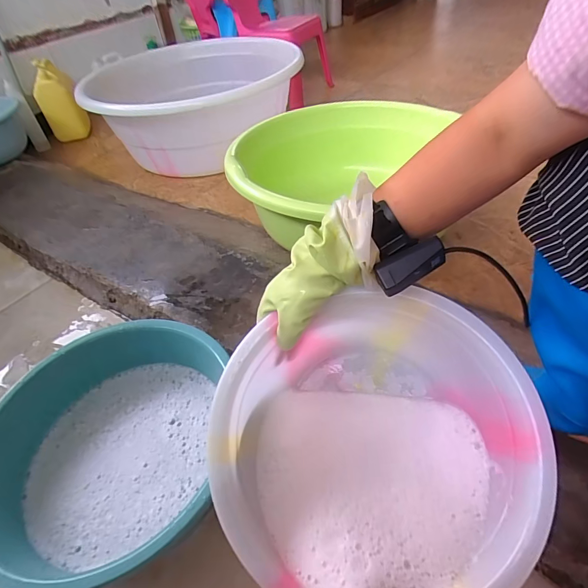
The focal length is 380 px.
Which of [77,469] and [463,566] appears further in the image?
[77,469]

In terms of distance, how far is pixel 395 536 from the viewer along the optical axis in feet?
1.309

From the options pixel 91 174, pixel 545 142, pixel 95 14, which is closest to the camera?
pixel 545 142

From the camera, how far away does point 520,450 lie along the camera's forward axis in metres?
0.384

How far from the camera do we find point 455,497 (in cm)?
42.1

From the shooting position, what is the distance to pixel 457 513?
410 millimetres

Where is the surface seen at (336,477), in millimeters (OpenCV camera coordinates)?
(50, 216, 444)

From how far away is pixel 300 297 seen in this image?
0.399m

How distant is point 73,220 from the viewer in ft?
3.352

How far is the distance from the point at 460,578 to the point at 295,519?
17.1 centimetres

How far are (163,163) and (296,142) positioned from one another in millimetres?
481

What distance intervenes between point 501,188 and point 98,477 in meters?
0.598

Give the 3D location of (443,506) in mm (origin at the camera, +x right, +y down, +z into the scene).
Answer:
(165, 234, 416)

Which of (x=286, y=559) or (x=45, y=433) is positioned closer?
(x=286, y=559)

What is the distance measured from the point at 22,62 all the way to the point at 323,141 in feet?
4.155

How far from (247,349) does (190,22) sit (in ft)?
7.222

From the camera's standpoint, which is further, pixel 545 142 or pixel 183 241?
pixel 183 241

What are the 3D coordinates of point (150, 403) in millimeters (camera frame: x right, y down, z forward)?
(-223, 170, 587)

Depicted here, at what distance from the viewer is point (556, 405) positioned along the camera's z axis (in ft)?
1.522

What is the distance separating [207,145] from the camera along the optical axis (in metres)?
1.148

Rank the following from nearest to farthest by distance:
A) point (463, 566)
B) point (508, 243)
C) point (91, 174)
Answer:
point (463, 566), point (508, 243), point (91, 174)

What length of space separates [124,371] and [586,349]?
25.13 inches

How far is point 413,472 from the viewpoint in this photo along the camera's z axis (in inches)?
17.48
